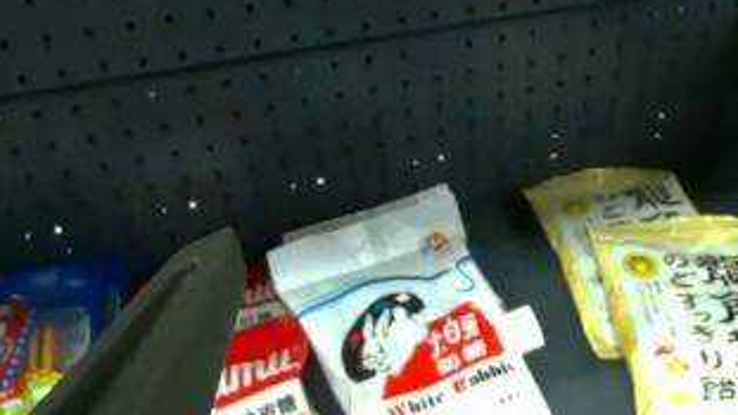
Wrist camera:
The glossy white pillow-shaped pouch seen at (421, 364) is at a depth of 49.4 centimeters.
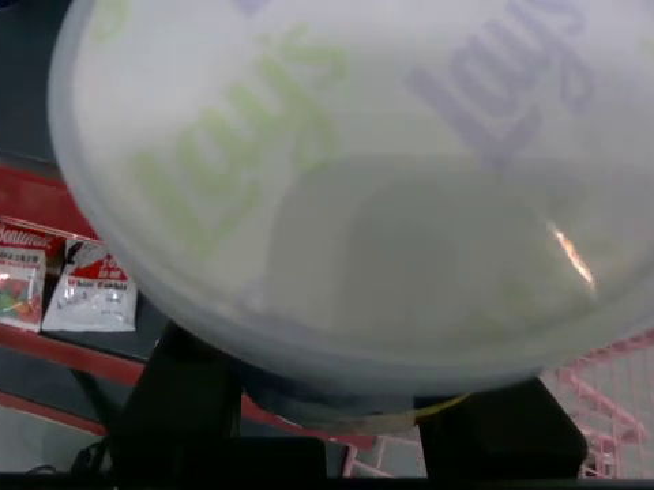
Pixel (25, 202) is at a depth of 27.3 centimeters.
